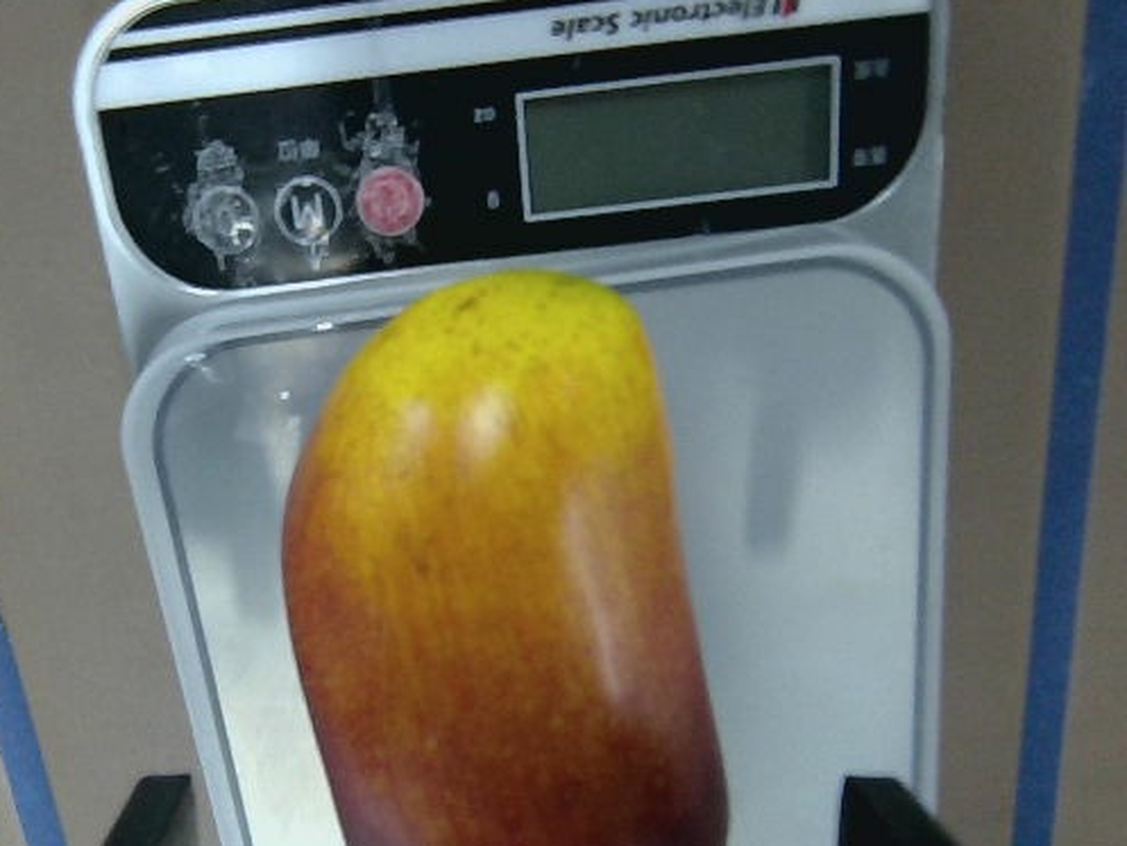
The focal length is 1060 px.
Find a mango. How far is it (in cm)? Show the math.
Pixel: (495, 636)
Opposite edges: (300, 674), (689, 612)
Size in the image = sqrt((689 - 300)^2 + (674 - 612)^2) = 394 px
True size ≈ 5.3 cm
Distance = focal length * true size / size in the image = 1060 * 5.3 / 394 = 14.3 cm
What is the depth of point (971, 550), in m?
0.241
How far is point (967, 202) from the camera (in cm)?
21.2
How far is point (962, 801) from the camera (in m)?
0.267
